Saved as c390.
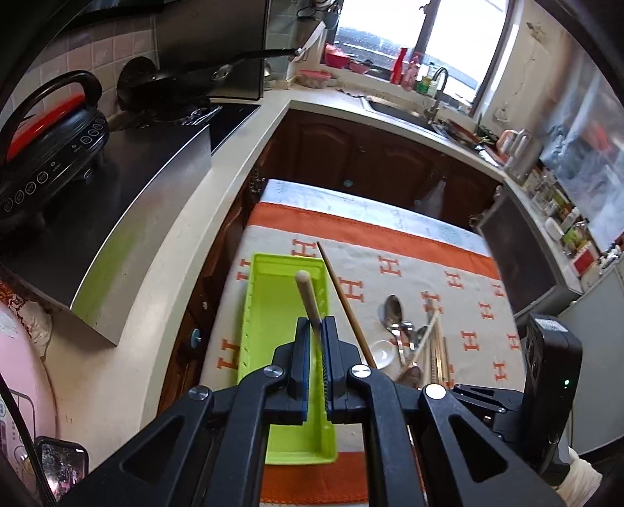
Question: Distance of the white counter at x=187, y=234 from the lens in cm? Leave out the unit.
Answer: 29.9

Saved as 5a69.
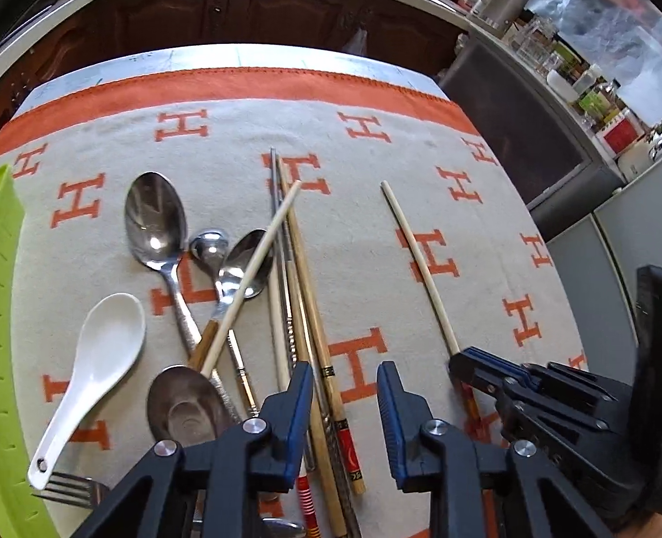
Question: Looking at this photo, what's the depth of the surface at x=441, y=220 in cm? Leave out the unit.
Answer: 24.7

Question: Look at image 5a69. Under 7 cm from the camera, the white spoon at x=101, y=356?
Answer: No.

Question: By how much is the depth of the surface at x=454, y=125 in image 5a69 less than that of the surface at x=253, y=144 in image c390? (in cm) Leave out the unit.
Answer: 12.6

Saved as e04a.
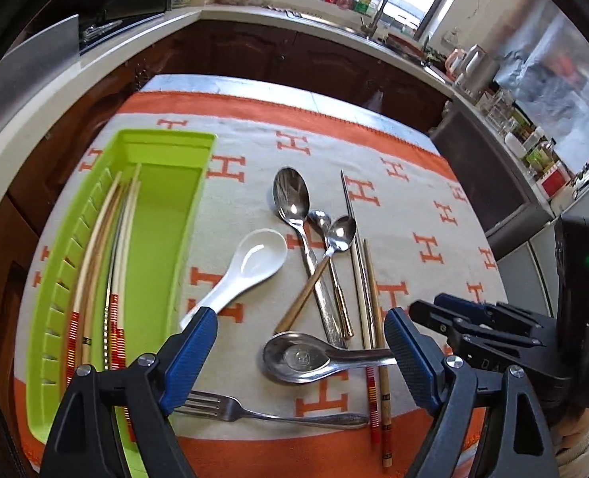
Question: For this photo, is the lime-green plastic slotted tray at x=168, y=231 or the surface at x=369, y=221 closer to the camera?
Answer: lime-green plastic slotted tray at x=168, y=231

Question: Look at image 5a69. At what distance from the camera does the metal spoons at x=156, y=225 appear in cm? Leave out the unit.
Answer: 15.4

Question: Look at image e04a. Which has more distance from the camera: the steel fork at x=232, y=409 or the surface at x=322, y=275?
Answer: surface at x=322, y=275

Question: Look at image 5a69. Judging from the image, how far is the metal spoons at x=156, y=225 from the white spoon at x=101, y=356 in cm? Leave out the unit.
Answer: 8.2

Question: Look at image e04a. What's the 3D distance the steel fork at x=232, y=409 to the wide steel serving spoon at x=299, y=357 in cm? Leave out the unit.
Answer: 6.7

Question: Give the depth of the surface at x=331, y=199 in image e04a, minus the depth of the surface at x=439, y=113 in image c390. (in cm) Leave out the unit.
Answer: -82.7

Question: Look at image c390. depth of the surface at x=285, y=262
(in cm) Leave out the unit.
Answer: 38.3

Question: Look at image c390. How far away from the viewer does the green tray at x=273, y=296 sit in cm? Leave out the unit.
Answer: 37.7

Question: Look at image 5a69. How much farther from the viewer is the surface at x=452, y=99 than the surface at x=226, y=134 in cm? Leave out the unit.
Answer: 59.6

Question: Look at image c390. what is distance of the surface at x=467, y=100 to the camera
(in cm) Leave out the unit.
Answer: 105.0

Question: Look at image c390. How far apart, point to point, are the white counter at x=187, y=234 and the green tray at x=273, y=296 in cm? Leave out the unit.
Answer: 16.4

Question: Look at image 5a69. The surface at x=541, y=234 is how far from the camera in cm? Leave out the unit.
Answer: 64.9

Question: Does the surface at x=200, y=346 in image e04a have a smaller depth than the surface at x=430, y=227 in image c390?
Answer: Yes.

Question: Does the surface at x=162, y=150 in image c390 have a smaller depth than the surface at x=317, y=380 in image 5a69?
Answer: No.

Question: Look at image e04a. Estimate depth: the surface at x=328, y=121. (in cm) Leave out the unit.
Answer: 38.8

